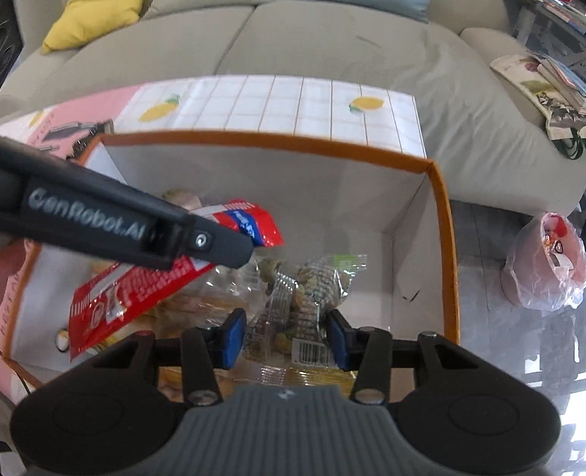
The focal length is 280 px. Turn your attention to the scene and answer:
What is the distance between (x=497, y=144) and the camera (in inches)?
19.18

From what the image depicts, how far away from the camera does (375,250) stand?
278 mm

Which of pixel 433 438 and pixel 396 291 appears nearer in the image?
pixel 433 438

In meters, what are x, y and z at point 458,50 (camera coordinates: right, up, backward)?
(0.457, 0.524, -0.553)

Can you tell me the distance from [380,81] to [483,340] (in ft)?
2.25

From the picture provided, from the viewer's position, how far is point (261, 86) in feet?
1.40

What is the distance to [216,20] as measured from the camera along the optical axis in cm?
60.2

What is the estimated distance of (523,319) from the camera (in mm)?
625

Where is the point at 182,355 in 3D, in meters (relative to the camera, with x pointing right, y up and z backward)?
(-0.032, -0.034, -0.072)

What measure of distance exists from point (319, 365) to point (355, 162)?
15.0cm

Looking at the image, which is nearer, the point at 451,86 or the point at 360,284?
the point at 360,284

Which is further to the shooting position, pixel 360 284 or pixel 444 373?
pixel 360 284

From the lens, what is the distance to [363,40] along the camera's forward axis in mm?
511

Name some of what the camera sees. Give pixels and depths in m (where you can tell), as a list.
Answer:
- glossy floor (518, 364): 0.566 m
- yellow cushion (90, 16)
- clear packet (291, 315)
- grey-green sofa (329, 43): 0.503 m
- orange-rimmed box (448, 235): 0.166 m

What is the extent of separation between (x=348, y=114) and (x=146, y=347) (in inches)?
15.93

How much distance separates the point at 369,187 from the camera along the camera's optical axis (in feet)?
0.76

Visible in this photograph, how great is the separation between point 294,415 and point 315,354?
7.2 cm

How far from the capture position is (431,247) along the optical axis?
0.604 ft
